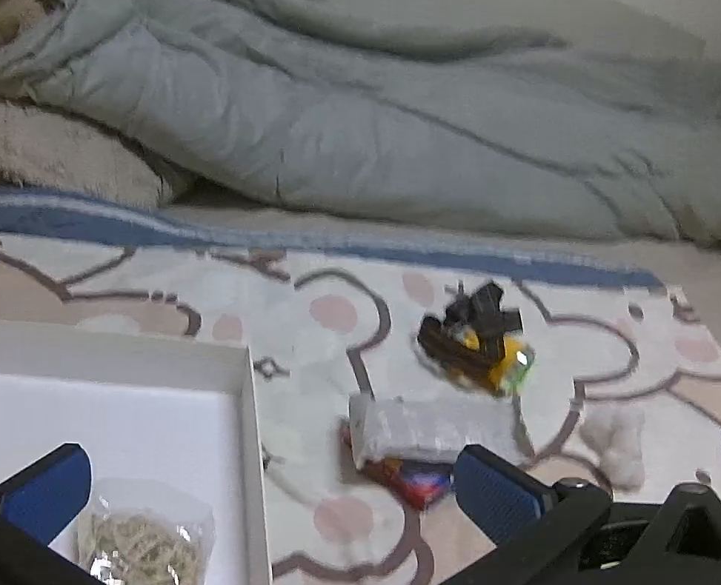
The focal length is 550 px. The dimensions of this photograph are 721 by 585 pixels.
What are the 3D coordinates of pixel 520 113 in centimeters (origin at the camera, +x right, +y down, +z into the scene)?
(25.6, -27.8, 81.2)

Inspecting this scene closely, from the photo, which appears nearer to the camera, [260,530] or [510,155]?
[260,530]

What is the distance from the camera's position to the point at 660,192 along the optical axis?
0.83m

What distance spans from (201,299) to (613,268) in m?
0.56

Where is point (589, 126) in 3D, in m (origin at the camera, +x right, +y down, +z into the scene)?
(0.382, -0.271, 0.826)

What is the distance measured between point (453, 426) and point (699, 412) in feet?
1.06

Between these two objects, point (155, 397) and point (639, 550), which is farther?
point (155, 397)

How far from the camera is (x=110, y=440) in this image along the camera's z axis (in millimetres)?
359

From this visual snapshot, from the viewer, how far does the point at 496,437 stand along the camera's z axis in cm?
39.5

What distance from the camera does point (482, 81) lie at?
88.4cm

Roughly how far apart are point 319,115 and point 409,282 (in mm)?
298

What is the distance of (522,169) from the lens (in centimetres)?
77.7

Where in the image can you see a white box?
(244, 395)

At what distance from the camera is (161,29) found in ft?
2.21

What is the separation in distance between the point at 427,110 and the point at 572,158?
237 millimetres

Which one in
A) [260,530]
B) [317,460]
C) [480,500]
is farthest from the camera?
[317,460]

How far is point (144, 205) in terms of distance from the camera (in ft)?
2.06

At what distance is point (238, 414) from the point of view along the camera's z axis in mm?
412
